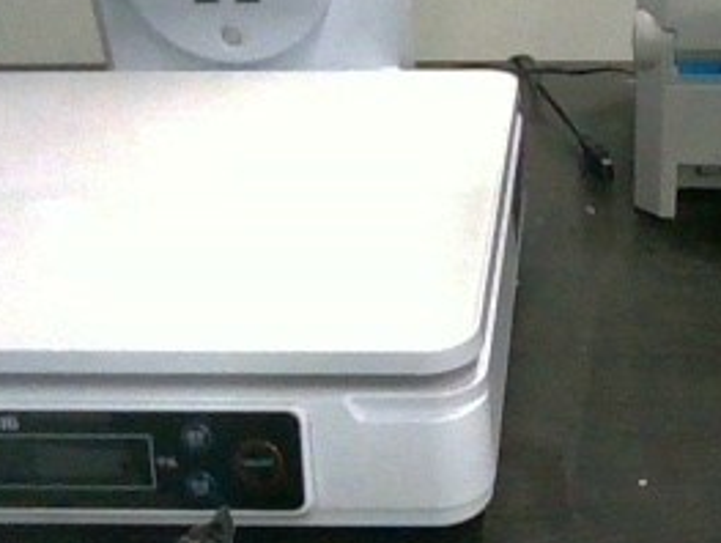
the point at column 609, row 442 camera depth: 0.46 metres
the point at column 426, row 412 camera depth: 0.38 metres
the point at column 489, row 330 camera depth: 0.40 metres
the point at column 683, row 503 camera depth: 0.42 metres
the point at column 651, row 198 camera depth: 0.63 metres
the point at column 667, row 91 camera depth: 0.59 metres
